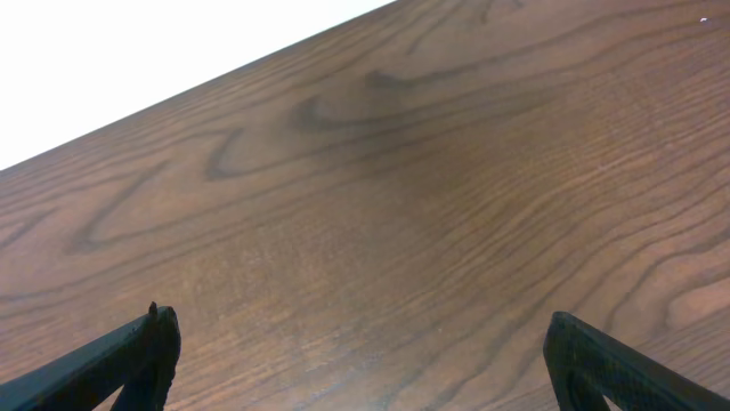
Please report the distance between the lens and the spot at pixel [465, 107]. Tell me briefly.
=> Approximately 32.2 centimetres.
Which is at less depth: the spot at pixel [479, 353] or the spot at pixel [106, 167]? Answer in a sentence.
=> The spot at pixel [479, 353] sits closer.
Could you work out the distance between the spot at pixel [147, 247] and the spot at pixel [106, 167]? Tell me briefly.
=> About 9.4 centimetres, straight-line.
